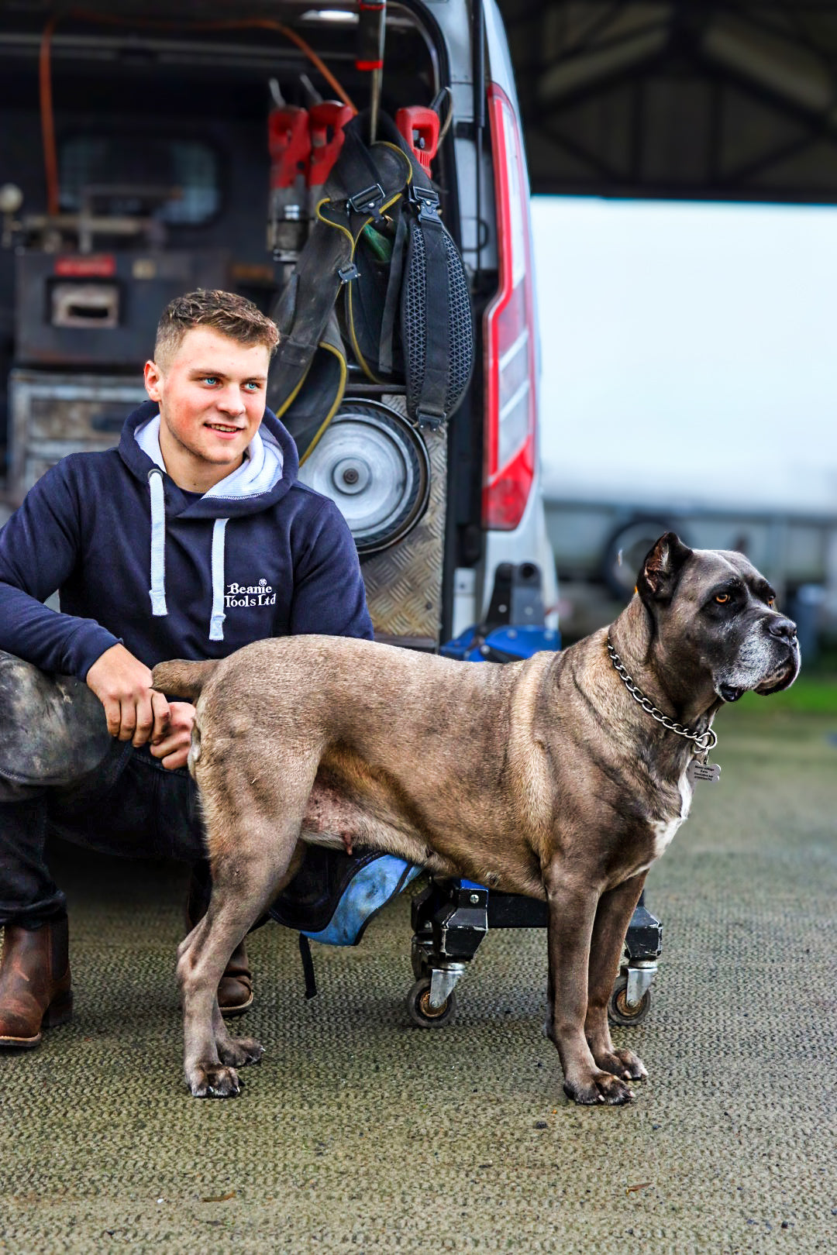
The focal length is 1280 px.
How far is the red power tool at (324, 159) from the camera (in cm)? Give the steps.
Edge pixels: (351, 107), (309, 218)
Physical size across the view ≈ 35.5 cm
Size in the image = sqrt((351 - 309)^2 + (218 - 107)^2) = 119 px
Depth = focal length * physical size / size in the image = 1280 * 35.5 / 119 = 381.8 cm
